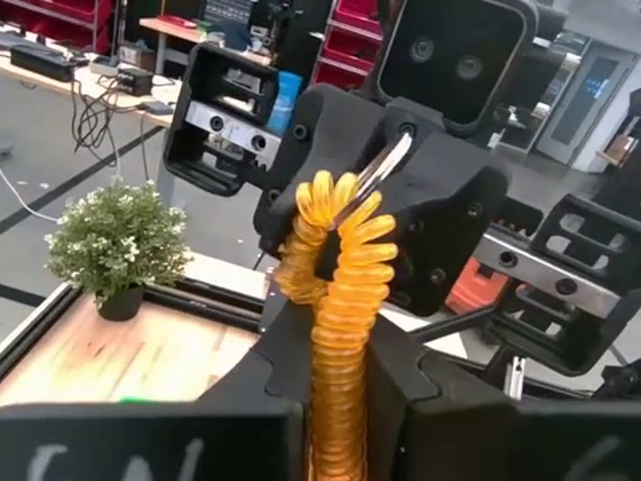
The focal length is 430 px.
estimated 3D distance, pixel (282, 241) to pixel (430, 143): 73 millimetres
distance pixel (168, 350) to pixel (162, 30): 4309 millimetres
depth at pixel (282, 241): 100 millimetres
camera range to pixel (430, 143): 147 millimetres
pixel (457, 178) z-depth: 139 millimetres
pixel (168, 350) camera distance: 658 millimetres
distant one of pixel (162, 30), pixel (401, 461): Pixel (162, 30)
